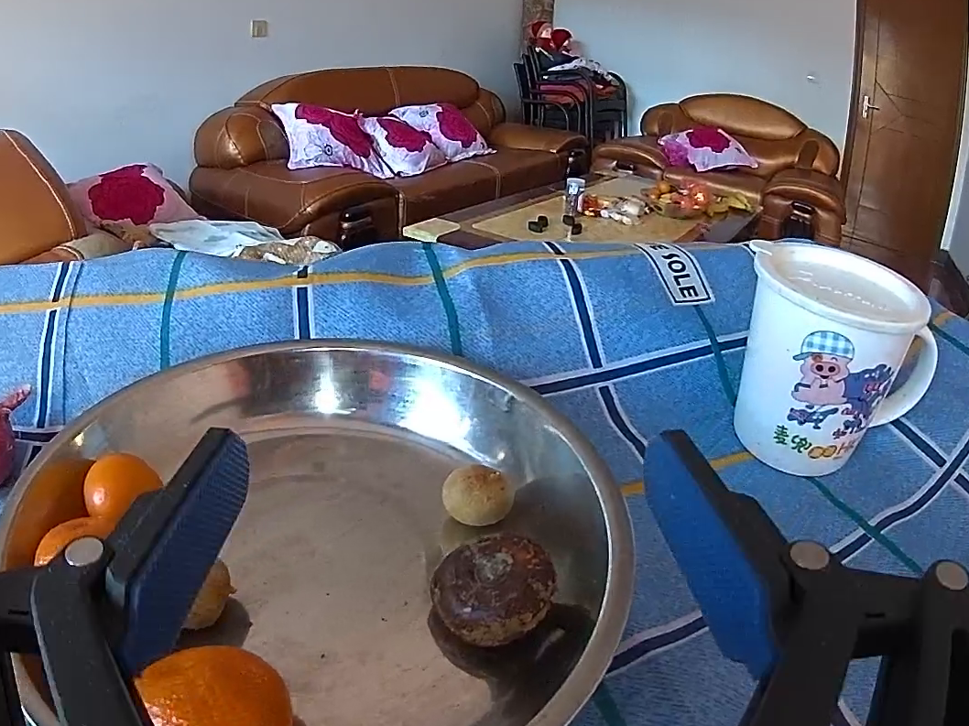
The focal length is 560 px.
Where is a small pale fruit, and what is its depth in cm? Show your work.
Location: (474, 492)
Endpoints: (442, 495), (513, 495)
Size in the image = 513 - 442 = 71 px
True size ≈ 2.8 cm
Distance from the camera = focal length * true size / size in the image = 560 * 2.8 / 71 = 22.1 cm
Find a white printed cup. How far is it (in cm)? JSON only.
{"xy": [836, 322], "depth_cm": 19.8}
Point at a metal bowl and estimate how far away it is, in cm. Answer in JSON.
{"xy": [414, 723], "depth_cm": 13.4}
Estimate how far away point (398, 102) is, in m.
3.00
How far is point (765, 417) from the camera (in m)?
0.24
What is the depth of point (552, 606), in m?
0.17
